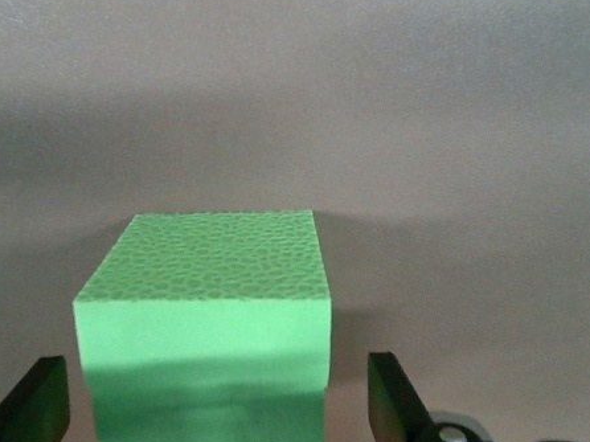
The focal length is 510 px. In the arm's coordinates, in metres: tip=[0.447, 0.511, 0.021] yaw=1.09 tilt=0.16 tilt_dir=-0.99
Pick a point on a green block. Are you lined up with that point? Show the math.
Green block: at (204, 312)
Spot straight below the gripper: (219, 361)
Gap right in the picture ≈ 0.003 m
Gap up in the picture ≈ 0.041 m
Picture right, in the arm's axes = (cos(yaw), sin(yaw)) = (cos(1.09), sin(1.09)) = (0.462, 0.887)
Picture up, in the arm's axes = (-sin(yaw), cos(yaw)) = (-0.887, 0.462)
Move = gap right * picture right + gap up * picture up = 0.003 * (0.462, 0.887) + 0.041 * (-0.887, 0.462) = (-0.035, 0.022) m
Goal = tip + move = (0.447, 0.511) + (-0.035, 0.022) = (0.412, 0.533) m
Length of the move = sqrt((-0.035)^2 + 0.022^2) = 0.041 m
Lined up (within 0.02 m)? 0.041 >= 0.02, so no
